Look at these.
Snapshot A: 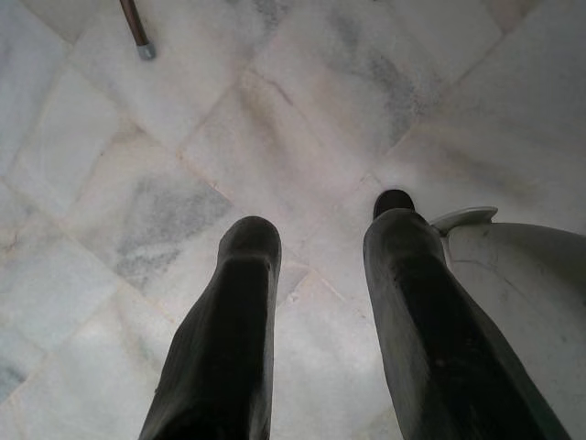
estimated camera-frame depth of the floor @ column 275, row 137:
613 mm
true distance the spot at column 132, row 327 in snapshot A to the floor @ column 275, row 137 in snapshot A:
430 mm
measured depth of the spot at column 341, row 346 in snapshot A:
636 mm
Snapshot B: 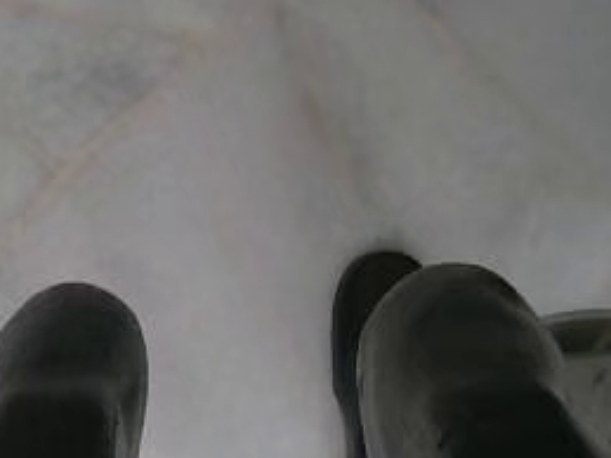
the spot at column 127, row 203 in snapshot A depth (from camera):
657 mm
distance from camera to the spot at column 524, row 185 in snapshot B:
619 mm
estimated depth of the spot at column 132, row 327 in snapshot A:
682 mm
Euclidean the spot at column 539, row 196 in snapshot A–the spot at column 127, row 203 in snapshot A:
678 mm
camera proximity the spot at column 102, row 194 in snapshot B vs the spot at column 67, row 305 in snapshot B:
the spot at column 67, row 305 in snapshot B
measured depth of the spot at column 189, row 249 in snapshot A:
651 mm
